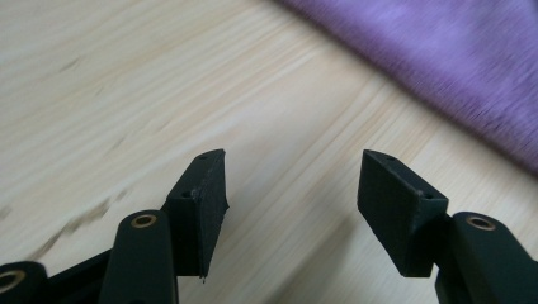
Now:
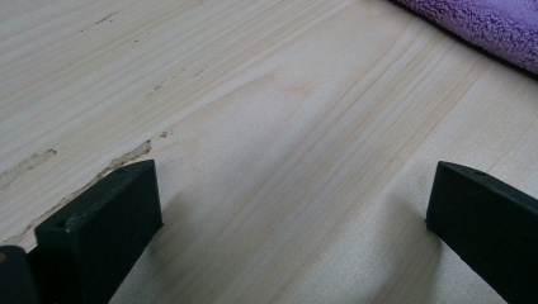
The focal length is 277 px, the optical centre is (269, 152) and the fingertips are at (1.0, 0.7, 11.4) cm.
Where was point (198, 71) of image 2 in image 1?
[163, 124]
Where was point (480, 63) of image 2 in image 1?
[434, 122]
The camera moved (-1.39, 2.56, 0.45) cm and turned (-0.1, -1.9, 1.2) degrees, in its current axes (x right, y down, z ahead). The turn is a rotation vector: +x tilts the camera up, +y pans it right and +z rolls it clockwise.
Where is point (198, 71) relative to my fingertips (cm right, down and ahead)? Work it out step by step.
Same point in image 1: (163, 124)
Lens distortion: small
Without the rotation = (163, 124) rotated by (0.1, 1.9, -1.2) degrees = (173, 126)
Parallax in y = 126 - 71 = 55 px
Pixels from centre = 126 - 152 = -26 px
Depth = (focal length * move down - pixels from centre * move ahead) / parallax = (277 * 2.56 - (-26) * 0.45) / 55 = (709.12 - (-11.7)) / 55 = 720.82 / 55 = 13.1 cm
Right of the camera = (x - centre x) * depth / focal length = (198 - 269) * 13.1 / 277 = -3.4 cm
Down from the camera = (y - centre y) * depth / focal length = (71 - 152) * 13.1 / 277 = -3.8 cm
From the fingertips = (right, down, depth) - fingertips = (-3.4, -3.8, 13.1) - (1.0, 0.7, 11.4) = (-4.4, -4.5, 1.7) cm
Between the fingers? no
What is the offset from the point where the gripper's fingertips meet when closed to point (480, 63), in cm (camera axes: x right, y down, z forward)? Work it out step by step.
Same point in image 1: (434, 122)
Lens distortion: small
Without the rotation = (434, 122) rotated by (0.1, 1.9, -1.2) degrees = (446, 117)
Parallax in y = 117 - 63 = 54 px
Pixels from centre = 117 - 152 = -35 px
Depth = (focal length * move down - pixels from centre * move ahead) / parallax = (277 * 2.56 - (-35) * 0.45) / 54 = (709.12 - (-15.75)) / 54 = 724.87 / 54 = 13.4 cm
Right of the camera ≈ 10.4 cm
Down from the camera ≈ -4.3 cm
From the fingertips = (right, down, depth) - fingertips = (10.4, -4.3, 13.4) - (1.0, 0.7, 11.4) = (9.4, -5.0, 2.0) cm
Between the fingers? no
